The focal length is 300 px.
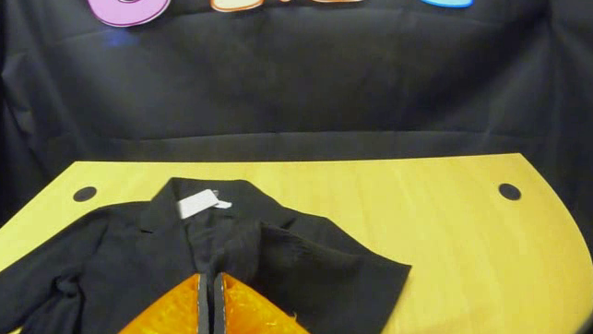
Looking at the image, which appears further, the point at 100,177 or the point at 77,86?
the point at 77,86

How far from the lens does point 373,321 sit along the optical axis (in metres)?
0.283

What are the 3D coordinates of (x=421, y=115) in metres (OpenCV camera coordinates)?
(0.345, -0.151, 0.761)

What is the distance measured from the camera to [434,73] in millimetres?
698

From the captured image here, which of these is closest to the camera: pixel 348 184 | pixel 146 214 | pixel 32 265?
pixel 32 265

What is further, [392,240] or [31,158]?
[31,158]

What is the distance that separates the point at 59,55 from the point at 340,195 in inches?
33.00

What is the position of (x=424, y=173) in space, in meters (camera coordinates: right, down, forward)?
(0.253, 0.013, 0.556)

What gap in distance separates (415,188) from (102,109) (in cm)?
81.3

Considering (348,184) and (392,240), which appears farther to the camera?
(348,184)

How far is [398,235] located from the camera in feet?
1.367

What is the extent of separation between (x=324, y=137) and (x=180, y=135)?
0.388 m

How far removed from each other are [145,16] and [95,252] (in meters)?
0.628

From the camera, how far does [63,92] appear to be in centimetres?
67.4

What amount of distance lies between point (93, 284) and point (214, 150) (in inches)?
22.14

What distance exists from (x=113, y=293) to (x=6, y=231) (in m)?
0.317

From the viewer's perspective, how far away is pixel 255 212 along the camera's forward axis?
457mm

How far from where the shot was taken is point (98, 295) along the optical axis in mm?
282

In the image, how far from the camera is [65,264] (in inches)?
12.31

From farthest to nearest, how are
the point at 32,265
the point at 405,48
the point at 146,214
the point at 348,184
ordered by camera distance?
the point at 405,48 > the point at 348,184 > the point at 146,214 > the point at 32,265

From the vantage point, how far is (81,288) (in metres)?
0.285

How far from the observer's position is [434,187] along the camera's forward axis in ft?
1.697

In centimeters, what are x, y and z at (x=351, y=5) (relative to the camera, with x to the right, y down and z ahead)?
(15.7, -41.2, 61.2)
